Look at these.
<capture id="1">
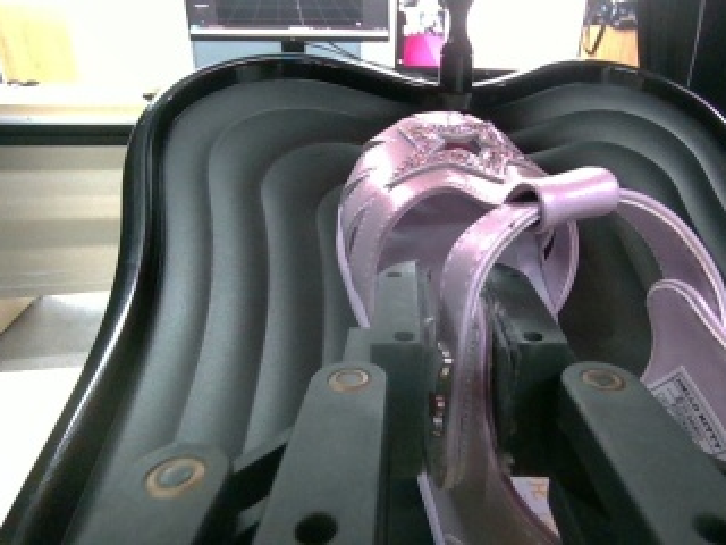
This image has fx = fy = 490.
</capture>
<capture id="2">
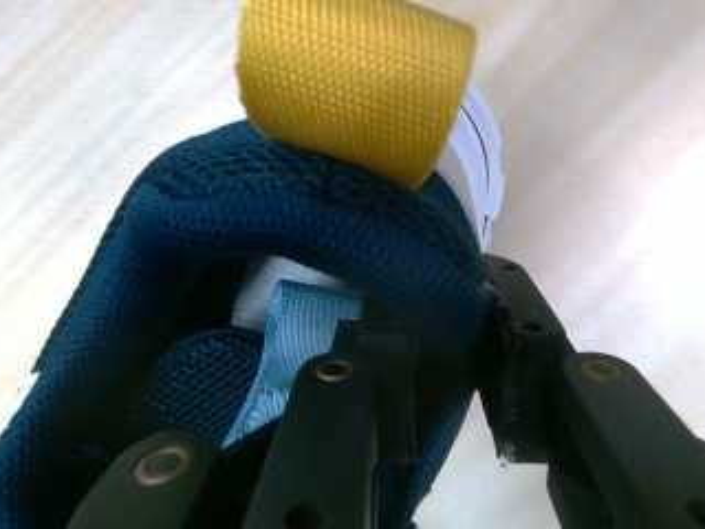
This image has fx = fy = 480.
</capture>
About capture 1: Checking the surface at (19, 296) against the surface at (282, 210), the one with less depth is the surface at (282, 210).
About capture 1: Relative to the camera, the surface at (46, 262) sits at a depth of 116.2 centimetres.
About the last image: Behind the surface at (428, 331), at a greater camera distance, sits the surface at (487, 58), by 7.2 centimetres.
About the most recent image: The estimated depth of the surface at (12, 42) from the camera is 15.8 centimetres.
